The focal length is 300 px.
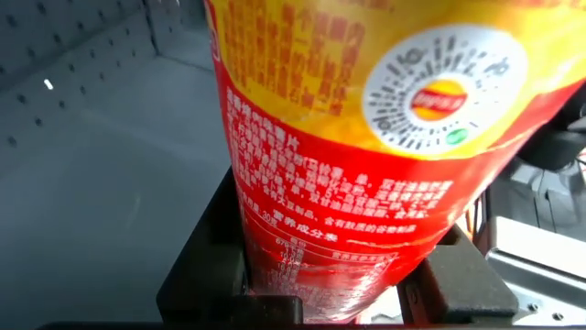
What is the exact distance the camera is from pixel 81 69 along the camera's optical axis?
27.0cm

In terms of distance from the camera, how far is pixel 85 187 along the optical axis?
23.2 centimetres

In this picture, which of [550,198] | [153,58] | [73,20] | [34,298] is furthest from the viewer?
[550,198]

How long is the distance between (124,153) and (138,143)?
0.049ft

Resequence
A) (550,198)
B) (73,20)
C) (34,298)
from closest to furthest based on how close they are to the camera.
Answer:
(34,298)
(73,20)
(550,198)

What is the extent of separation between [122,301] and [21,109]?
174mm

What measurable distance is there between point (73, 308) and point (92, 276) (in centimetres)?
2.0

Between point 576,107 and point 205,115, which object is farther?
point 576,107

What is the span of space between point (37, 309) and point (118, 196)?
86mm

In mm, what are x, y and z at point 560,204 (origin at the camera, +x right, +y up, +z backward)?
(374, -51, -412)

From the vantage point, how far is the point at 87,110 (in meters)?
0.277

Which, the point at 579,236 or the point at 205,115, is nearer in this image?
the point at 205,115

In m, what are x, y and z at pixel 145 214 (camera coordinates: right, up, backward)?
(-0.113, -0.035, -0.228)

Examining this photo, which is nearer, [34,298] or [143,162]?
[34,298]

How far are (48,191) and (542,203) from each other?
0.568m

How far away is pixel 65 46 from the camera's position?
24.9cm

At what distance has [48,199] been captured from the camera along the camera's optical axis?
221 millimetres

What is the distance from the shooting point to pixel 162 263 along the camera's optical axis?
0.207 meters

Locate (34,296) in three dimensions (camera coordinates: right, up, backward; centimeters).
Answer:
(-15.7, -7.8, -17.9)

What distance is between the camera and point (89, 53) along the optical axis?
0.272m

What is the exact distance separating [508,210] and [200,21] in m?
0.490

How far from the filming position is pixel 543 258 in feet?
1.170

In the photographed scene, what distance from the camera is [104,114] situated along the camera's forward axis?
0.278 m
